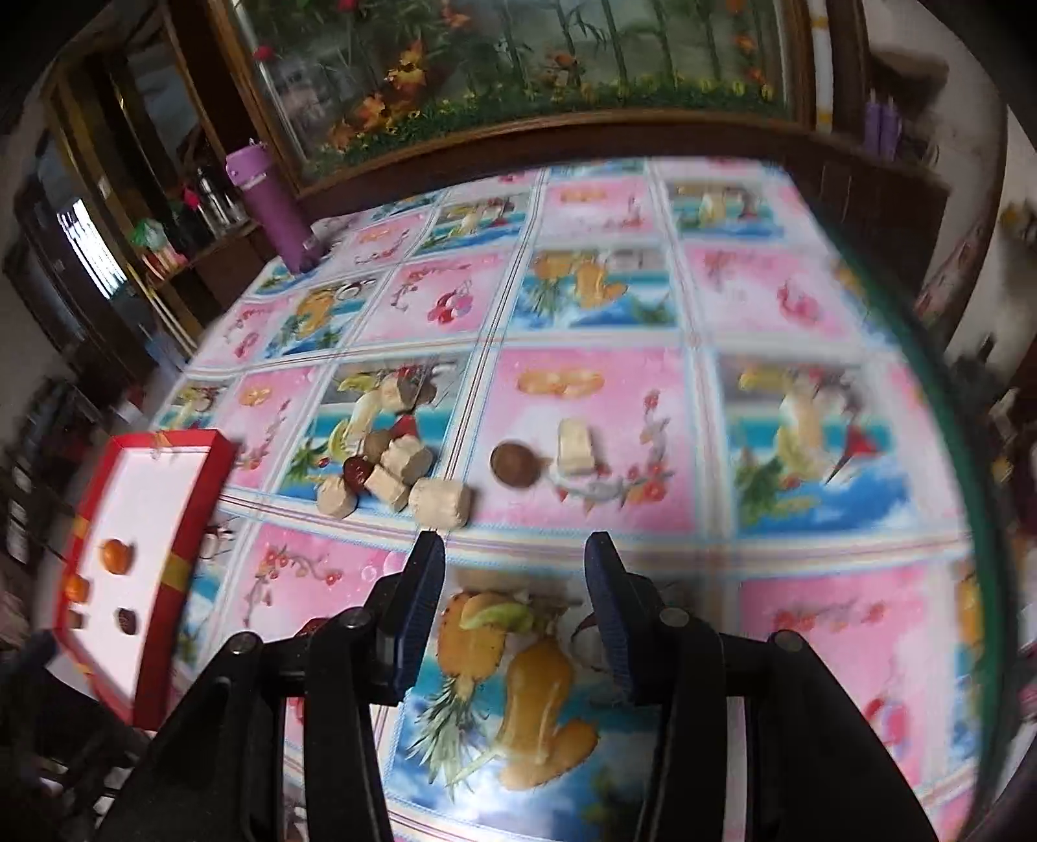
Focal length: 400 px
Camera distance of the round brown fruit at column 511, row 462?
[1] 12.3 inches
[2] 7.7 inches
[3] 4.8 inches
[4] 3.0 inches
2
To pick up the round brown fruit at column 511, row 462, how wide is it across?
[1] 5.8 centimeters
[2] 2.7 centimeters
2
